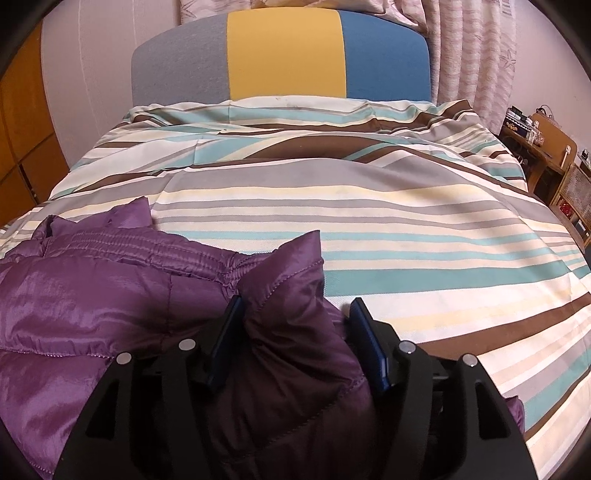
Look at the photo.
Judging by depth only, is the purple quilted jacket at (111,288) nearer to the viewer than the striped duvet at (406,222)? Yes.
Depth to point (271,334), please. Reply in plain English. I'd estimate 93 millimetres.
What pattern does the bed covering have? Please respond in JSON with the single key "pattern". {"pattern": "stripes"}
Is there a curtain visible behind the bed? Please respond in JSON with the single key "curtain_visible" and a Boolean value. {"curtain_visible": true}
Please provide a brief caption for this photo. Gripper jaws at a garment on a bed
